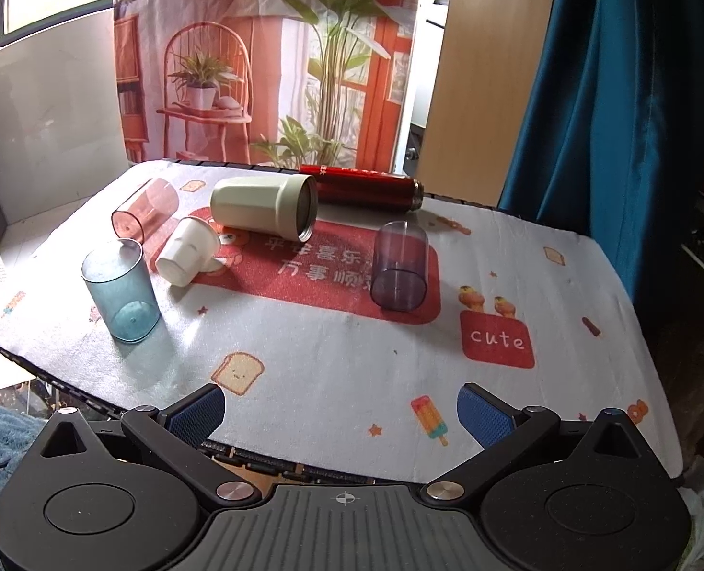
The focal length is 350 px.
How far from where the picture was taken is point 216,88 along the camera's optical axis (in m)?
1.031

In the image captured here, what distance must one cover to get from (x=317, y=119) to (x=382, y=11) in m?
0.389

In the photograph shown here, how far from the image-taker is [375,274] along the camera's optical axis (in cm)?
39.0

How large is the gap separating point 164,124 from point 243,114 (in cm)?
41.0

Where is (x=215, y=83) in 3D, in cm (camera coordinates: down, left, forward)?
(-69.7, 45.8, 102.0)

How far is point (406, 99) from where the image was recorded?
87.4cm

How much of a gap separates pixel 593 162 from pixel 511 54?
295mm

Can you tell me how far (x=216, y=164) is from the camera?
677mm

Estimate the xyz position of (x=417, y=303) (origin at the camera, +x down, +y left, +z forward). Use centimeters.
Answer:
(1.9, -7.3, 39.5)

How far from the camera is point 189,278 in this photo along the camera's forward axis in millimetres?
386

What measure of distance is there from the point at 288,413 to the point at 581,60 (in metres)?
0.737

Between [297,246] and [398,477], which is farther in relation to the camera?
[297,246]

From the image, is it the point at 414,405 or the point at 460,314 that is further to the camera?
the point at 460,314

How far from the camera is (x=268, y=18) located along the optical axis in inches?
32.57

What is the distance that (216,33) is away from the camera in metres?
0.896

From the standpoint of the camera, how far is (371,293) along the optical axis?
0.398 meters

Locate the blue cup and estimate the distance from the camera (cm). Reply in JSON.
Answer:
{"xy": [121, 290], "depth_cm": 28.5}

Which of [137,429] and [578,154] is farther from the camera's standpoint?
[578,154]
